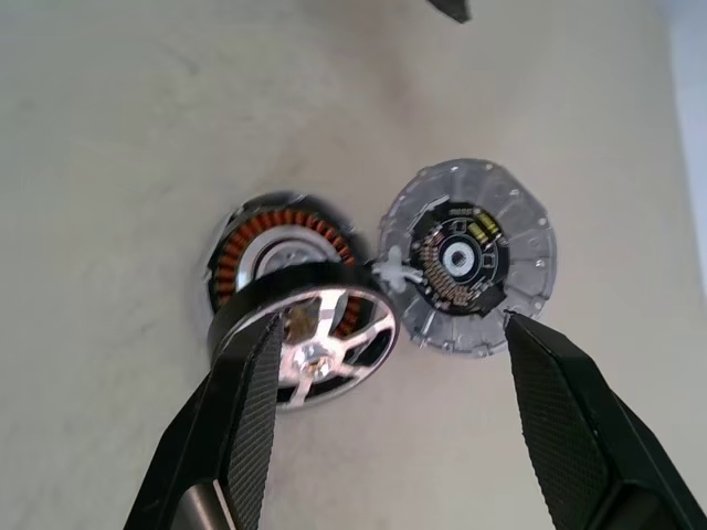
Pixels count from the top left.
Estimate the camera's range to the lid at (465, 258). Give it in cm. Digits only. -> 20.7
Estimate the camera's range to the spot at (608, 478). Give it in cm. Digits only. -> 6.3
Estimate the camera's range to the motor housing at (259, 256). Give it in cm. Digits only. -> 20.4
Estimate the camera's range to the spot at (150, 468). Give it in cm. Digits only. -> 6.4
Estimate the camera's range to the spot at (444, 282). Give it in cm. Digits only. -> 21.3
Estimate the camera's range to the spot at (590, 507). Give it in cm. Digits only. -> 6.8
